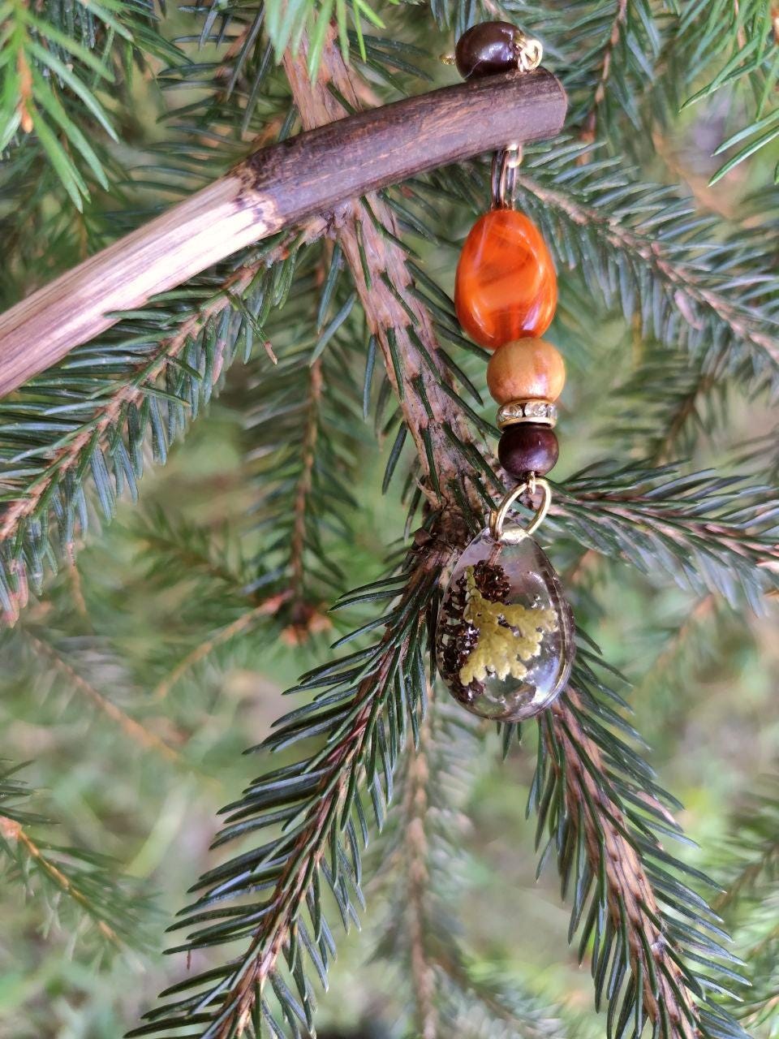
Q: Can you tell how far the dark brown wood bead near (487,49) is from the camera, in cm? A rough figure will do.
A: Around 11 cm.
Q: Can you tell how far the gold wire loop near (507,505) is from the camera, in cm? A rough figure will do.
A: Around 11 cm.
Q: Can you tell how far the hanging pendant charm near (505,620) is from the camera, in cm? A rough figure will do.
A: Around 11 cm.
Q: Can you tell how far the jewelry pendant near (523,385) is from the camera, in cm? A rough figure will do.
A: Around 11 cm.
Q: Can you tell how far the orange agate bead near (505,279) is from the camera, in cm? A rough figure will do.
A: Around 12 cm.
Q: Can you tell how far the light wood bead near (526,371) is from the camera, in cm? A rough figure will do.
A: Around 11 cm.
